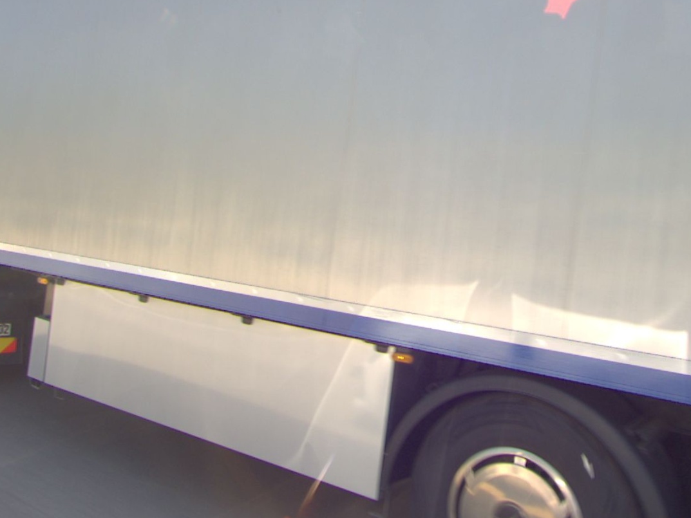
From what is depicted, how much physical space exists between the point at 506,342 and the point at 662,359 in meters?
0.61

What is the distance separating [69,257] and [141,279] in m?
0.82

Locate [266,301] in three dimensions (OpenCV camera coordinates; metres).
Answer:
(-0.40, 0.21, 3.36)

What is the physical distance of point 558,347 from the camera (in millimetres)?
2353

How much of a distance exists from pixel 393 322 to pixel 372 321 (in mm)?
113

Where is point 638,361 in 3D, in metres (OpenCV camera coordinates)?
(1.05, 0.35, 2.16)

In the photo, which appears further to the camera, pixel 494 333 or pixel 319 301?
pixel 319 301

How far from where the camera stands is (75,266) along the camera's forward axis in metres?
4.38

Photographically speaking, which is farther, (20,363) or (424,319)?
(20,363)

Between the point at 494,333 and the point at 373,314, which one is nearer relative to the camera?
the point at 494,333

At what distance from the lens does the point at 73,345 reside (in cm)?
530

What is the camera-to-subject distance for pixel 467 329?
266cm

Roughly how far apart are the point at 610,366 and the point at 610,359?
0.11 meters

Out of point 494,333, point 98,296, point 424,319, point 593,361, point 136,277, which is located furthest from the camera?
point 98,296

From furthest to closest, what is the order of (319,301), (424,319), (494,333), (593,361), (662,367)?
(319,301) → (424,319) → (494,333) → (593,361) → (662,367)

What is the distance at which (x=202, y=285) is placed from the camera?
12.0 feet

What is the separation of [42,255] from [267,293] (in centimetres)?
211

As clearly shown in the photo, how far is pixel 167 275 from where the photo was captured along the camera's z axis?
384 cm

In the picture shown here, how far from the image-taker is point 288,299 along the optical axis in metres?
3.28

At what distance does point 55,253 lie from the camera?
460 cm

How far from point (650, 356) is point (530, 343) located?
460 millimetres

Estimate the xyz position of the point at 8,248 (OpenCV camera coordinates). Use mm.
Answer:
(-2416, -68, 4916)

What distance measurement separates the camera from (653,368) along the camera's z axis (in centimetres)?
212
